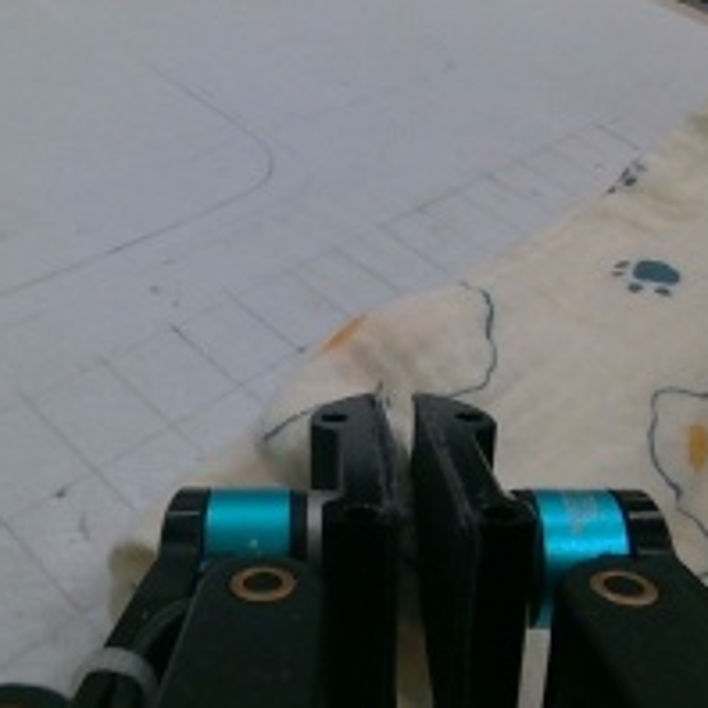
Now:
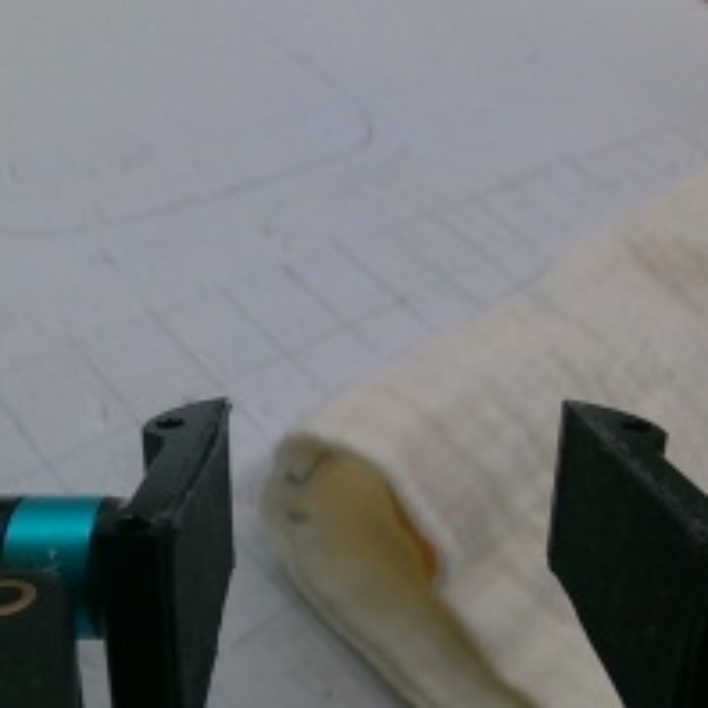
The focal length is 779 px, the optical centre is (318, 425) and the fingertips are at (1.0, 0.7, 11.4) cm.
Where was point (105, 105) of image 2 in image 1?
out of view
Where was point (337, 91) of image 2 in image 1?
[237, 126]
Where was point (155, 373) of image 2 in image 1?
[25, 465]
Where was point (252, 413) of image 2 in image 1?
[131, 499]
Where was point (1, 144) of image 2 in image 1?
out of view
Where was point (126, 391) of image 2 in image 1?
out of view
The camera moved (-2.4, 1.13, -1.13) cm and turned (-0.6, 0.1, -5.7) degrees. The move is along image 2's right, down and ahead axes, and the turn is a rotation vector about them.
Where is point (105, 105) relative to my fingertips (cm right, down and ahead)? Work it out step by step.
Same point in image 1: out of view, so can't triangulate
Estimated depth ≈ 22.7 cm
Right of the camera = (x - centre x) * depth / focal length = (105 - 318) * 22.7 / 779 = -6.2 cm
Down from the camera = (y - centre y) * depth / focal length = (105 - 425) * 22.7 / 779 = -9.3 cm
From the fingertips = (right, down, depth) - fingertips = (-6.2, -9.3, 22.7) - (1.0, 0.7, 11.4) = (-7.2, -10.0, 11.3) cm
Would closing now pinch that exact spot? no
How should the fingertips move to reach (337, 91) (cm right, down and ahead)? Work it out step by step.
Same point in image 1: (237, 126)
Lens distortion: small
With the camera's turn undone = (237, 126) rotated by (0.6, -0.1, 5.7) degrees = (266, 110)
Disparity in x = 266 - 337 = -71 px
Pixels from centre = 266 - 318 = -52 px
Depth = (focal length * move right - pixels from centre * move ahead) / disparity = (779 * (-2.4) - (-52) * (-1.13)) / (-71) = (-1869.6 - 58.76) / (-71) = -1928.36 / (-71) = 27.2 cm
Right of the camera = (x - centre x) * depth / focal length = (337 - 318) * 27.2 / 779 = 0.7 cm
Down from the camera = (y - centre y) * depth / focal length = (91 - 425) * 27.2 / 779 = -11.7 cm
From the fingertips = (right, down, depth) - fingertips = (0.7, -11.7, 27.2) - (1.0, 0.7, 11.4) = (-0.3, -12.4, 15.8) cm
Would closing now pinch that exact spot? no
